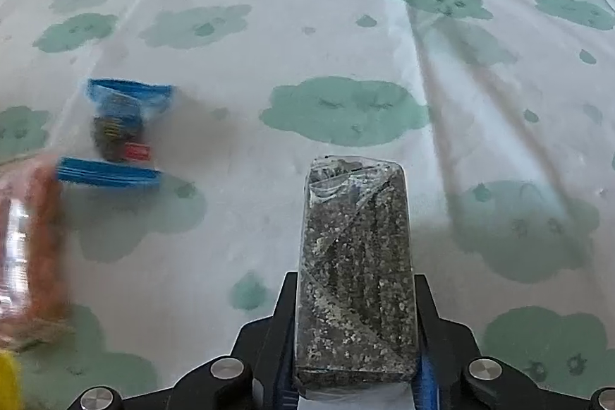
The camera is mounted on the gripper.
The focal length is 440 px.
Question: Tell me how wide the dark speckled bar is. Use millimetres.
Answer: 26 mm

Question: What depth does the camera see the orange snack bag at? Use millimetres.
Answer: 115 mm

